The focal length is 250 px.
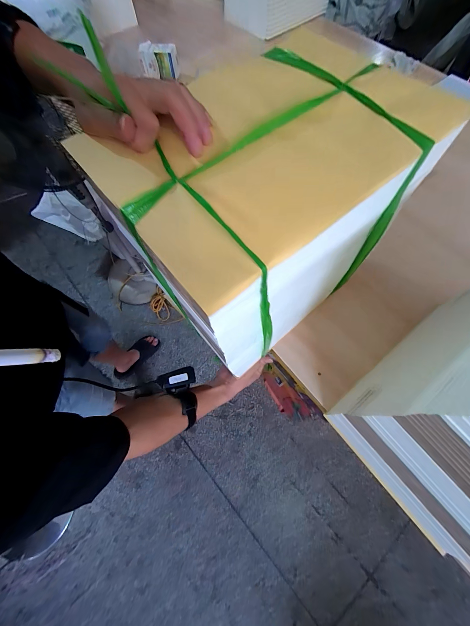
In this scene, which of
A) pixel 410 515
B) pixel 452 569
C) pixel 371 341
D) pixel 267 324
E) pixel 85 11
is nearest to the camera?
pixel 267 324

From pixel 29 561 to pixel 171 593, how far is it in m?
0.60

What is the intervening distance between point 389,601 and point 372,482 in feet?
1.37

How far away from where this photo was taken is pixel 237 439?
122.8 cm

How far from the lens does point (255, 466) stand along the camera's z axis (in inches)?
47.18

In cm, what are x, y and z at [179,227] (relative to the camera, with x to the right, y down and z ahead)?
(-4.9, -7.7, 22.8)

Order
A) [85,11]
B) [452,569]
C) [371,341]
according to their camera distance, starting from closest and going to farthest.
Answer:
[371,341] → [85,11] → [452,569]

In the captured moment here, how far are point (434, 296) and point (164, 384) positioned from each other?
635mm

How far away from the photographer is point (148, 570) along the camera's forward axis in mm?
1047

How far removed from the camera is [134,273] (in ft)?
5.00

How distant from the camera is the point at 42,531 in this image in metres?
1.10

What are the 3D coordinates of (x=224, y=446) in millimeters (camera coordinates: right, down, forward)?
(-50, 639, 1215)

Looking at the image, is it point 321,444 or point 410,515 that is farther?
point 321,444

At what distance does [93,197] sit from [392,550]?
6.111 feet

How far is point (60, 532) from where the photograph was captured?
1094mm

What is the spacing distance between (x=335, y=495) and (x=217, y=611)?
63.9cm

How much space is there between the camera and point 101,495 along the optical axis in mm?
1100

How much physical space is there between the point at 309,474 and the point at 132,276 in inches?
55.19

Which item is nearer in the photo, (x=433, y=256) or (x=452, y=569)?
(x=433, y=256)

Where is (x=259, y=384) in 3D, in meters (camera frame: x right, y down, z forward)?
(0.126, 0.367, 1.308)

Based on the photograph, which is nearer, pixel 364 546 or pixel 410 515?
pixel 410 515

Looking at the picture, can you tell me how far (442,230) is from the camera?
2.138 ft

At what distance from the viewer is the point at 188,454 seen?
1.20 m
